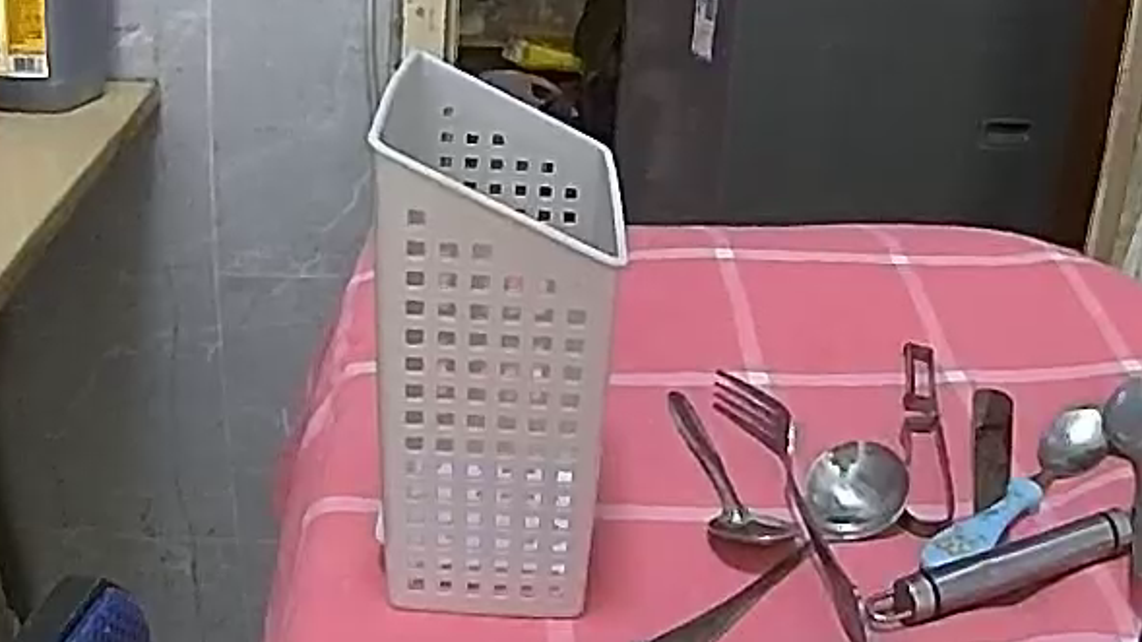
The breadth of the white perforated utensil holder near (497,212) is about 71 mm.
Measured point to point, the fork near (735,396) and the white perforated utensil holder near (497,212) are 246 mm apart.
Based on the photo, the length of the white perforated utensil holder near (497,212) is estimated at 192 mm.
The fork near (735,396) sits 556 mm from the camera.
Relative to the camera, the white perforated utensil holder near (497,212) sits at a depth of 339 mm.
